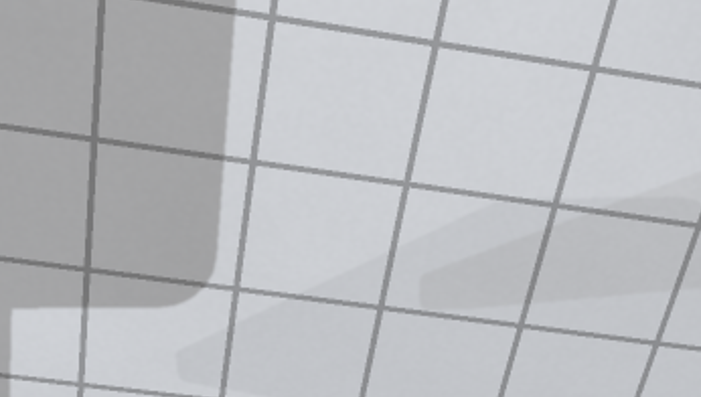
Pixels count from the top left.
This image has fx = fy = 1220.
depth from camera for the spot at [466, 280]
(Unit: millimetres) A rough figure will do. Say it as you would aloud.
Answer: One hundred twenty-five millimetres.
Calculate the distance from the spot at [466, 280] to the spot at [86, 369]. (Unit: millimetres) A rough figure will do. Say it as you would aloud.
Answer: Forty-two millimetres.
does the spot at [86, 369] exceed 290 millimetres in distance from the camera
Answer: No.
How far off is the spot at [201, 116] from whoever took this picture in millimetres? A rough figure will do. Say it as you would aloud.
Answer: One hundred sixteen millimetres.
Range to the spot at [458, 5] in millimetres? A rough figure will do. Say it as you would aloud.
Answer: One hundred ten millimetres.
